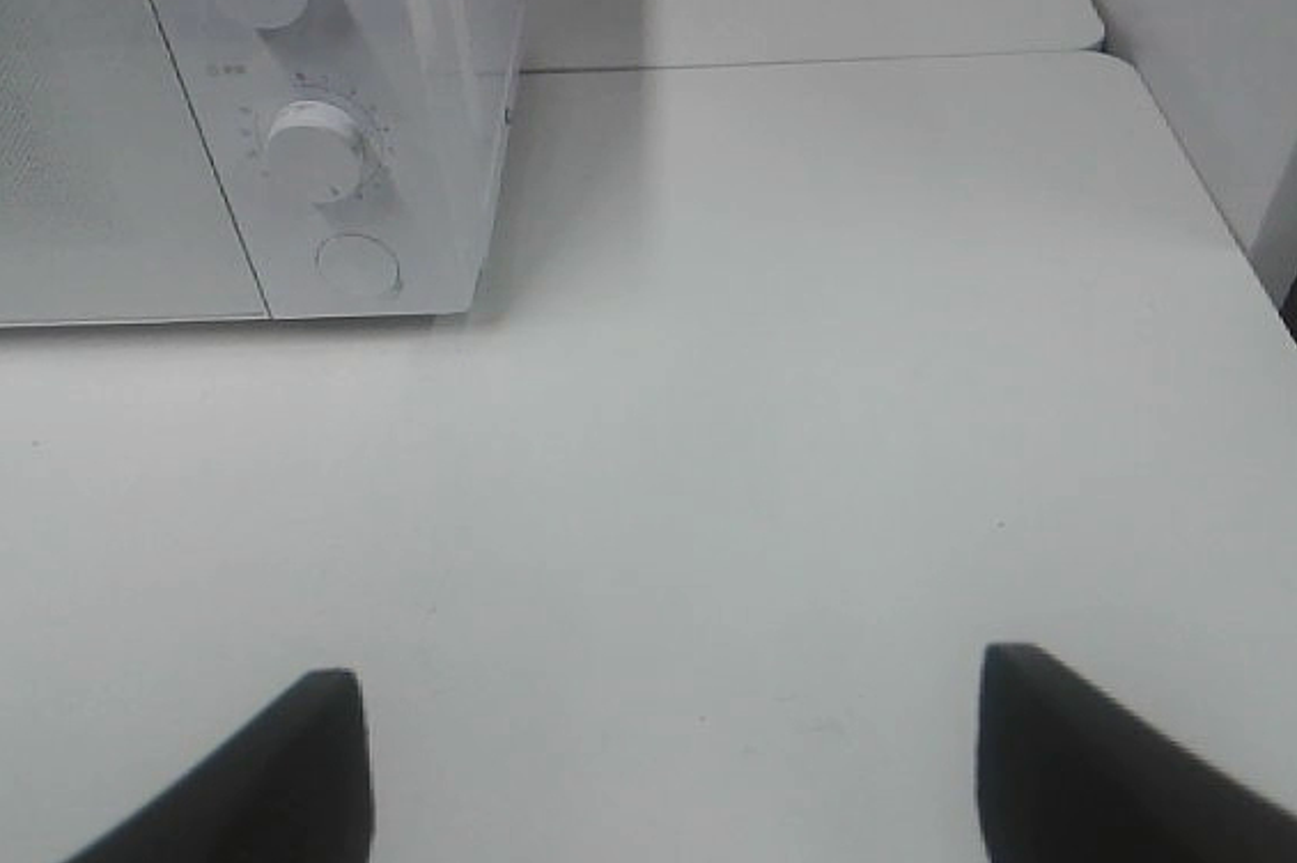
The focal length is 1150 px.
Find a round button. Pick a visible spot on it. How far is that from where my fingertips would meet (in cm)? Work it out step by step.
Where the fingertips would meet: at (659, 734), depth ≈ 12.0 cm
Round button: at (359, 265), depth ≈ 49.3 cm
Forward = object depth - fingertip depth = 49.3 - 12.0 = 37.3 cm
Right of the fingertips ≈ -12.8 cm
Down from the fingertips ≈ -10.4 cm
Distance = sqrt(forward^2 + right^2 + down^2) = sqrt(37.3^2 + (-12.8)^2 + (-10.4)^2) = 40.8 cm
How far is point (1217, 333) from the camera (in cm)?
52.9
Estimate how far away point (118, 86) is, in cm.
43.0
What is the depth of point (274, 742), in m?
0.098
